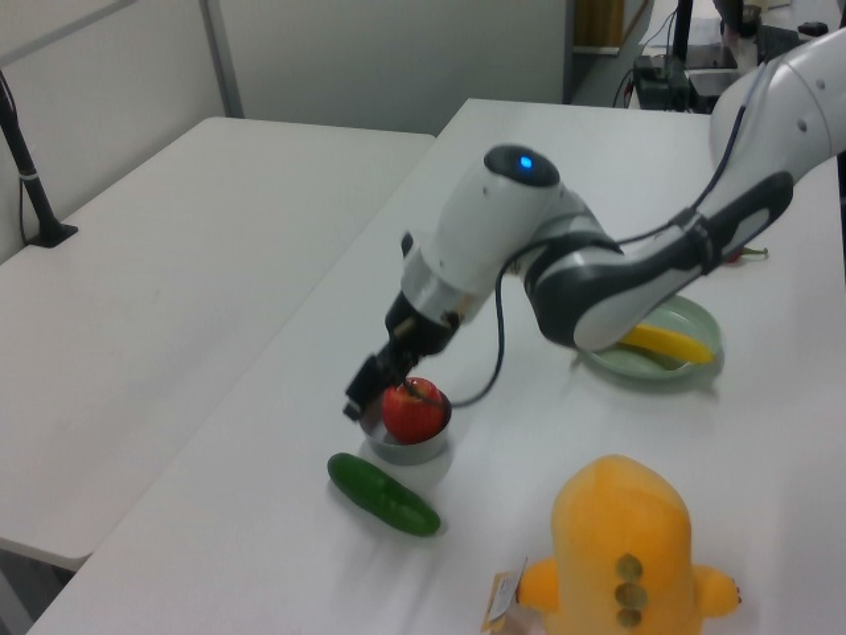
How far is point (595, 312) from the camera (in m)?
0.72
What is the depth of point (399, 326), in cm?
82.5
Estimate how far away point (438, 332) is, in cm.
81.5
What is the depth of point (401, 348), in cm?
83.3
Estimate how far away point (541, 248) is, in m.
0.76
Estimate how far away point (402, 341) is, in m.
0.83
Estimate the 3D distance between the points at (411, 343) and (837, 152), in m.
0.45
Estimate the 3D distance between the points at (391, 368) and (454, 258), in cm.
15.2
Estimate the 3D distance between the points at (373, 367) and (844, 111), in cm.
49.9
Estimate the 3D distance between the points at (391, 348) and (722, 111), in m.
0.39
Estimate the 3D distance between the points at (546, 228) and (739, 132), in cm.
19.2
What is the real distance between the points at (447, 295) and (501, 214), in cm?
10.2
